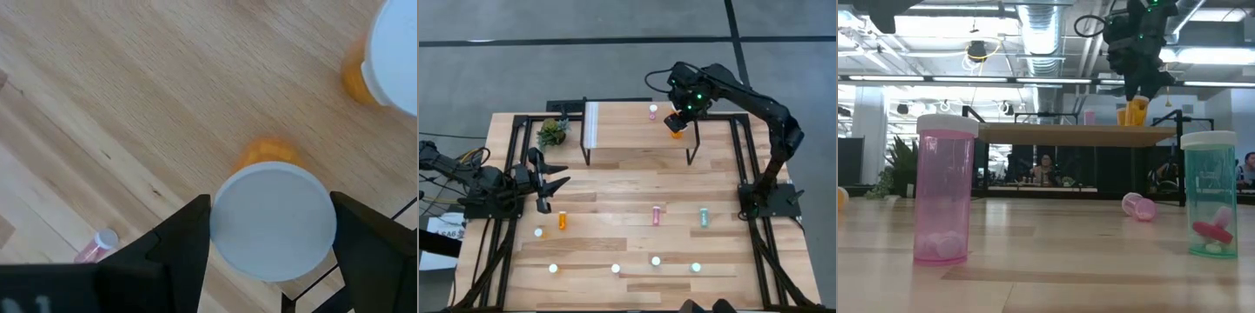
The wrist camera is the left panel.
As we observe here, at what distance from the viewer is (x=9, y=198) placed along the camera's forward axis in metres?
0.41

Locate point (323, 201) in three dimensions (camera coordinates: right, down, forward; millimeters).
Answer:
(37, 14, 86)

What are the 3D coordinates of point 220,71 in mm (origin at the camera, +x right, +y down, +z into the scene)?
(7, -46, 152)

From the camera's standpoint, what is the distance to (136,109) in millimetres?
332

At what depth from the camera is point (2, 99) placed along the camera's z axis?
378mm

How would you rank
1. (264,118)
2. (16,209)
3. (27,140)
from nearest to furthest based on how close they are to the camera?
(264,118) → (27,140) → (16,209)

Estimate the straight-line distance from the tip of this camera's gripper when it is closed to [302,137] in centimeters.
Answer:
5.6

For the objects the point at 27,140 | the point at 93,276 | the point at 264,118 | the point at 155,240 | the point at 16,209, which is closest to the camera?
the point at 93,276

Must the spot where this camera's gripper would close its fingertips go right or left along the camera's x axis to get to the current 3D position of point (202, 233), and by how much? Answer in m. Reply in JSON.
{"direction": "left", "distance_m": 0.025}

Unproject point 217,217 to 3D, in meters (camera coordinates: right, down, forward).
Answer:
(0.003, 0.021, 0.095)

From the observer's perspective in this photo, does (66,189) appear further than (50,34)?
Yes

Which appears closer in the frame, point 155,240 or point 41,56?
point 155,240

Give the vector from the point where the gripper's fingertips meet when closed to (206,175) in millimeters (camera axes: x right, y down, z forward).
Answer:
(-24, -8, 59)

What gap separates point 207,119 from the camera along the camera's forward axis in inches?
6.27

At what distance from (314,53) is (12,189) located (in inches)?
16.71

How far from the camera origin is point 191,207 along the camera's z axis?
0.09 meters

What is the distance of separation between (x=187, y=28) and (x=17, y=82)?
30.7 cm

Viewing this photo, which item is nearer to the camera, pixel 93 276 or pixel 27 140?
pixel 93 276

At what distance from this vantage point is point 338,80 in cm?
13.6

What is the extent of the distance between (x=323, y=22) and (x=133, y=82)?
240 millimetres

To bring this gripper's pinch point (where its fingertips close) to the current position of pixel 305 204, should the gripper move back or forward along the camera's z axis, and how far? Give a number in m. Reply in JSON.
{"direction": "back", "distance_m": 0.020}

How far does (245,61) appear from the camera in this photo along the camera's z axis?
0.15m

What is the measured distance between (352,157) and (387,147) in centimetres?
1.8

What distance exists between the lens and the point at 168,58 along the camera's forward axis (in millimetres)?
158

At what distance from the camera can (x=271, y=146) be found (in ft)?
0.46

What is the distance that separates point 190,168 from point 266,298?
0.25 metres

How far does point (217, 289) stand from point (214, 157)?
25.3 cm
